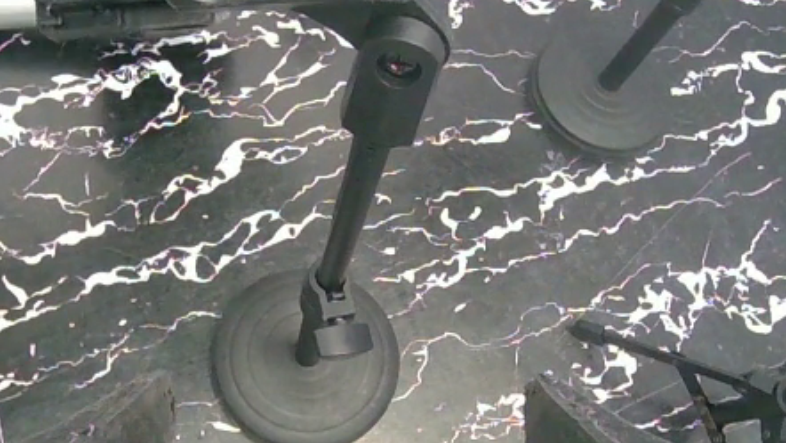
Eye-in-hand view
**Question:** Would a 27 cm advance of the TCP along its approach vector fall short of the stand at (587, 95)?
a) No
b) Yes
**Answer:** b

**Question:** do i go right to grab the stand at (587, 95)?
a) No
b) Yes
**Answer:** b

